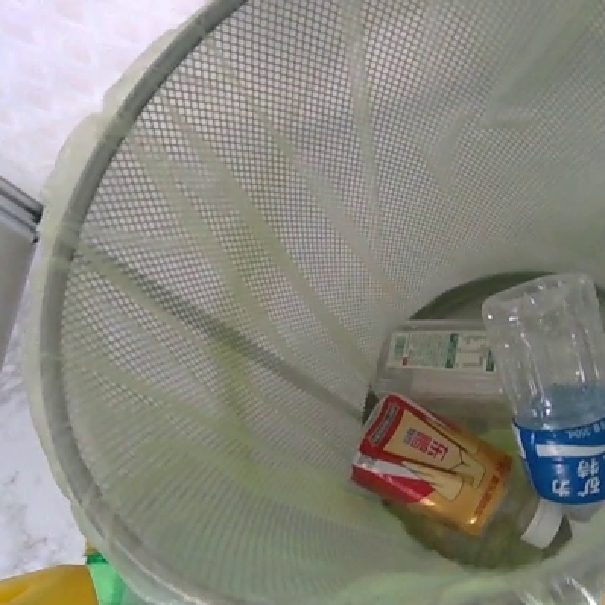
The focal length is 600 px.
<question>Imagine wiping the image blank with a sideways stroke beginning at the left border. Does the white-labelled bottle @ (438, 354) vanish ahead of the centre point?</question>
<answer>no</answer>
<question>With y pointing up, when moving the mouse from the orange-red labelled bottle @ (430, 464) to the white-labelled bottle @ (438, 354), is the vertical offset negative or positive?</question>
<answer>positive</answer>
